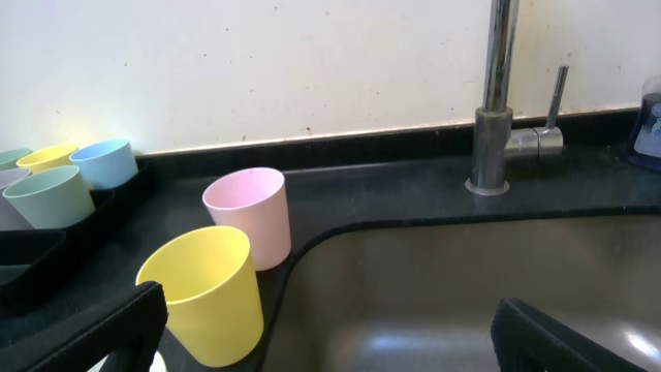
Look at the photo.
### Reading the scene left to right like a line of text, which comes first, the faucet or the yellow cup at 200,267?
the yellow cup

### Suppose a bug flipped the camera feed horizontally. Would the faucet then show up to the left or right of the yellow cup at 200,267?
left

